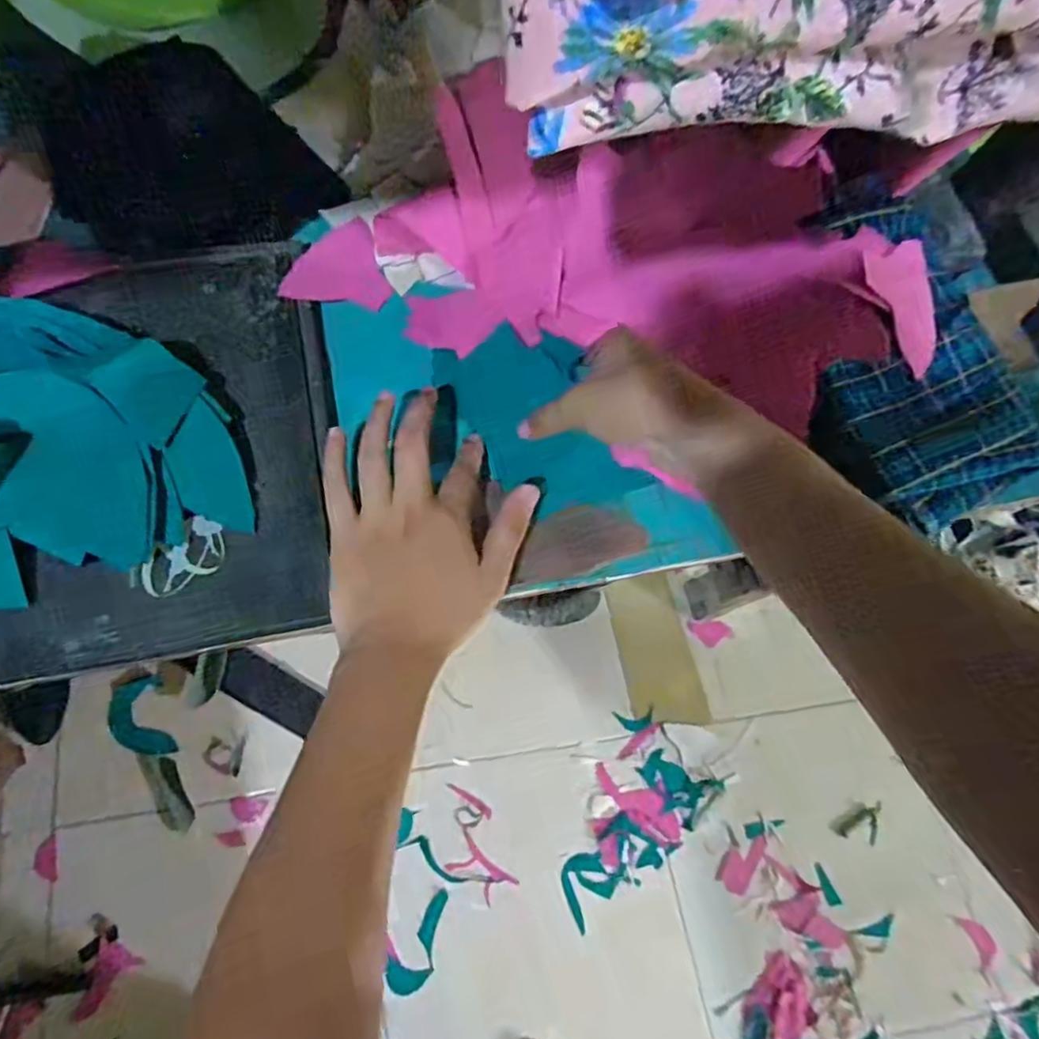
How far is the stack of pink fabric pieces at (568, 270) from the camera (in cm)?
38.6
